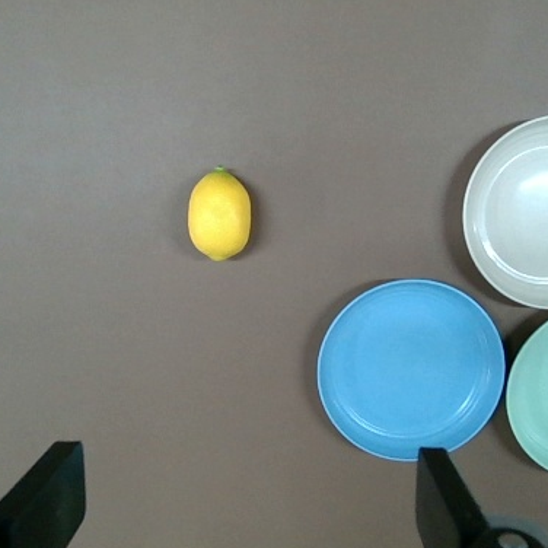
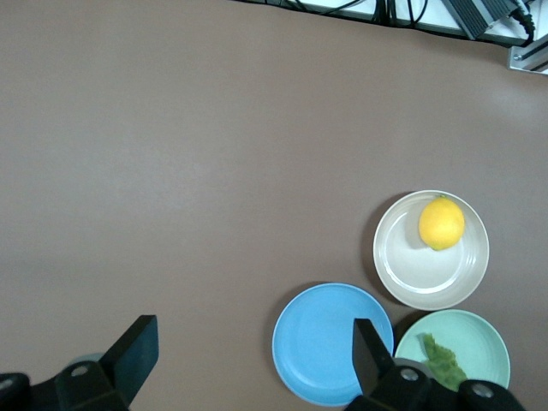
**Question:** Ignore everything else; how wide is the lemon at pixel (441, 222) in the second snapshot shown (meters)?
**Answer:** roughly 0.075m

